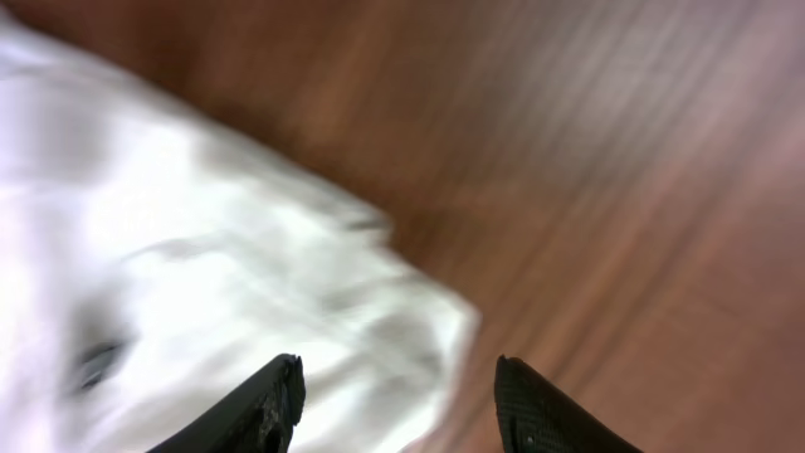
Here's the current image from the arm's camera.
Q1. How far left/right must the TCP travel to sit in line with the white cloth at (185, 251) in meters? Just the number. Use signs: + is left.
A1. 0.067

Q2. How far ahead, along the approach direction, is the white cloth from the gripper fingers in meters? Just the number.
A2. 0.040

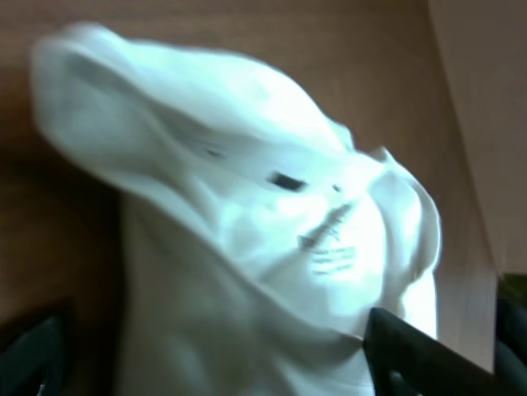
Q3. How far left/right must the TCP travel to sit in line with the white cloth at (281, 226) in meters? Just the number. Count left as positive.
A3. -0.020

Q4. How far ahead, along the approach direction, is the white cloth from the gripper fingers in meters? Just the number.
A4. 0.024

